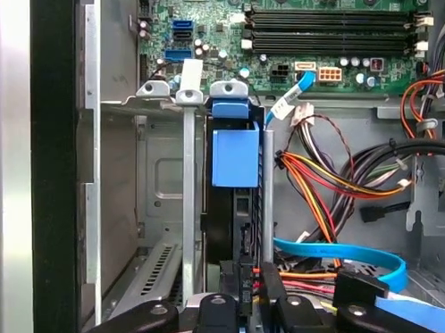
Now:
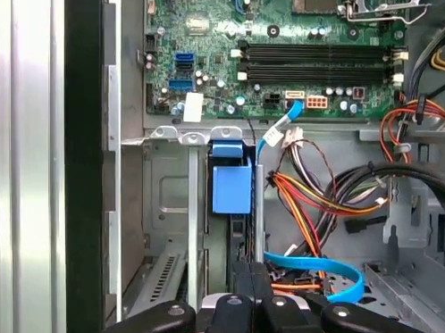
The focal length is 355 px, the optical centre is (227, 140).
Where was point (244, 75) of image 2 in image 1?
[249, 43]
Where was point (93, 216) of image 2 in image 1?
[65, 188]
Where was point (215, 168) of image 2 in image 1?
[215, 132]
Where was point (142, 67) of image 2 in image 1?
[135, 36]
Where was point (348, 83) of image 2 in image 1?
[364, 53]
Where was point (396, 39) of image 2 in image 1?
[418, 5]
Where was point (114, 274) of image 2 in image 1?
[93, 260]
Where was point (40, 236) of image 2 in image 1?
[25, 224]
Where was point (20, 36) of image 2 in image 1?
[1, 4]
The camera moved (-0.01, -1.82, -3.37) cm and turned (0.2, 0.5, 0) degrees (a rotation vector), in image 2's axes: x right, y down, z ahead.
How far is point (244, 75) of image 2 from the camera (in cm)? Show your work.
In image 1: (249, 43)
Lens distortion: small
Without the rotation = (249, 43) rotated by (-0.2, -0.5, 0) degrees = (246, 44)
Disparity in y = 44 - 75 = -31 px
Pixels from centre = 44 - 140 = -96 px
Depth = (focal length * move down - pixels from centre * move ahead) / disparity = (355 * (-1.82) - (-96) * (-3.37)) / (-31) = (-646.1 - 323.52) / (-31) = -969.62 / (-31) = 31.3 cm
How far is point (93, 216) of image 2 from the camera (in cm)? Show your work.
In image 1: (65, 188)
Lens distortion: small
Without the rotation = (65, 188) rotated by (-0.2, -0.5, 0) degrees = (61, 189)
Disparity in x = 61 - 93 = -32 px
Pixels from centre = 61 - 227 = -166 px
Depth = (focal length * move right - pixels from centre * move ahead) / disparity = (355 * (-0.01) - (-166) * (-3.37)) / (-32) = (-3.55 - 559.42) / (-32) = -562.97 / (-32) = 17.6 cm
